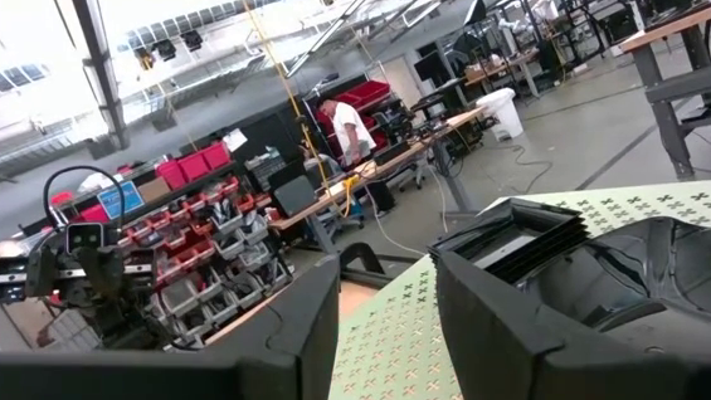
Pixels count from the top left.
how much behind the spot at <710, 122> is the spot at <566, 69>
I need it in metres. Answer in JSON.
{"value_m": 3.99}
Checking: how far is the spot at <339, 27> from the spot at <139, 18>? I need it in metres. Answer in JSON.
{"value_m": 2.38}
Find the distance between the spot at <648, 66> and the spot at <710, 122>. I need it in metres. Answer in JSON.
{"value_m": 0.45}
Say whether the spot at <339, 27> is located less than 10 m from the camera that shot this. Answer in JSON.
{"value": true}
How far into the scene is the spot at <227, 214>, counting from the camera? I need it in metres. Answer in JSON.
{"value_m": 2.28}
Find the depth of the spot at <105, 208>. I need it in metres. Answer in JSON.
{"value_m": 2.08}
